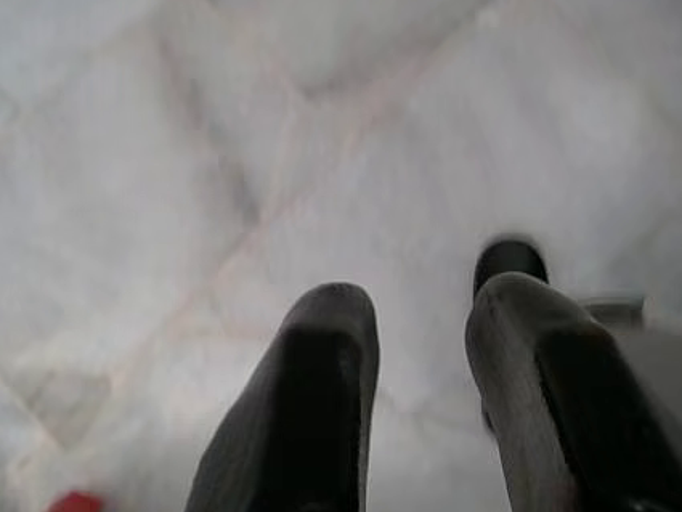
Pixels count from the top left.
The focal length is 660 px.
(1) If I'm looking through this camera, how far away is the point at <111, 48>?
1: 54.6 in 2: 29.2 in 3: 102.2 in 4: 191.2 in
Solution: 2: 29.2 in
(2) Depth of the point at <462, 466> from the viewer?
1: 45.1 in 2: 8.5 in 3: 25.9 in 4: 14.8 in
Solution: 3: 25.9 in
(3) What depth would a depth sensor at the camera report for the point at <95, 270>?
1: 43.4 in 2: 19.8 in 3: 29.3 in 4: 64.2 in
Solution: 3: 29.3 in
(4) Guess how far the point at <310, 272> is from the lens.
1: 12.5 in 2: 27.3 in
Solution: 2: 27.3 in
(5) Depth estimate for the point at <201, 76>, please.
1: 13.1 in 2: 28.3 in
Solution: 2: 28.3 in
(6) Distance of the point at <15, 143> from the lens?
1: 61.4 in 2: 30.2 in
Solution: 2: 30.2 in
